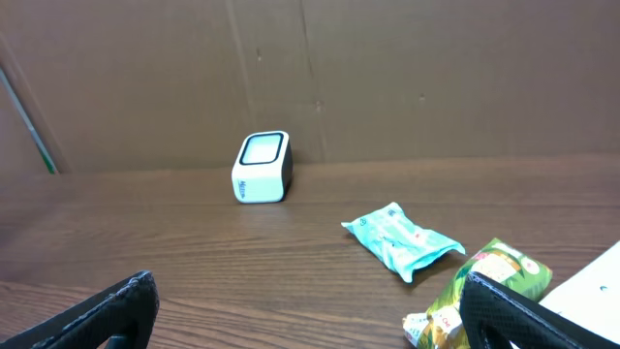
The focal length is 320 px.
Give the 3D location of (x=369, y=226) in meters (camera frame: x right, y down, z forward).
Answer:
(0.077, 0.066, 0.391)

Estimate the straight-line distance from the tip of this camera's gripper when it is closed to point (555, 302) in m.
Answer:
0.262

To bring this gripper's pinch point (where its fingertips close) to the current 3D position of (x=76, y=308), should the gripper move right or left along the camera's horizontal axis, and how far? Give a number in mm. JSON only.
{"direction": "left", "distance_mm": 51}

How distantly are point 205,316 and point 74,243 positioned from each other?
34.2 centimetres

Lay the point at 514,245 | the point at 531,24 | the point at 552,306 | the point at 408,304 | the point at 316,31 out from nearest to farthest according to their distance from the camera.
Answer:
the point at 552,306
the point at 408,304
the point at 514,245
the point at 531,24
the point at 316,31

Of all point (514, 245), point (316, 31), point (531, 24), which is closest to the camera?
point (514, 245)

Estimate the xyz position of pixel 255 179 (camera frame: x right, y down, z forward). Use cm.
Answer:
(-8.7, 1.1, 52.7)

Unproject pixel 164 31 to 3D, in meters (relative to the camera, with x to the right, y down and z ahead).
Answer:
(-0.296, -0.293, 0.647)

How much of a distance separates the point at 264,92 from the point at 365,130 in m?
0.218

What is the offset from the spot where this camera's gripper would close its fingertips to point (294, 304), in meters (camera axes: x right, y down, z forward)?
(-0.013, 0.104, 0.237)

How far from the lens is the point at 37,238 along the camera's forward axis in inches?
22.04

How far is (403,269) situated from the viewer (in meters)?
0.325

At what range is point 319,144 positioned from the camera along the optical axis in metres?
0.658

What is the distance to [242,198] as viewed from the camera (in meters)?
0.547

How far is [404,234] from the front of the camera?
0.370 m

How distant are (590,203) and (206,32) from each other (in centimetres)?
68.5

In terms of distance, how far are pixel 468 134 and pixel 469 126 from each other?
0.014 m

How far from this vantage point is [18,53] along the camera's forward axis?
78.9 centimetres

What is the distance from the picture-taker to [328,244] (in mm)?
414

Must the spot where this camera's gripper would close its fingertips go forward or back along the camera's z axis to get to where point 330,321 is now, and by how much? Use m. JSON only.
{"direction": "forward", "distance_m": 0.211}

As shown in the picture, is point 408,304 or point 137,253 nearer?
point 408,304

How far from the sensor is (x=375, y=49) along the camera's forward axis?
54.7cm

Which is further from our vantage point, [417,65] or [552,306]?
[417,65]

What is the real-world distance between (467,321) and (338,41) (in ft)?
1.783

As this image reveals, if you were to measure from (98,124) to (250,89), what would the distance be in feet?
1.523

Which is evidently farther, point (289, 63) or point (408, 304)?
point (289, 63)

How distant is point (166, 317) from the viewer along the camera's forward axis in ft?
1.129
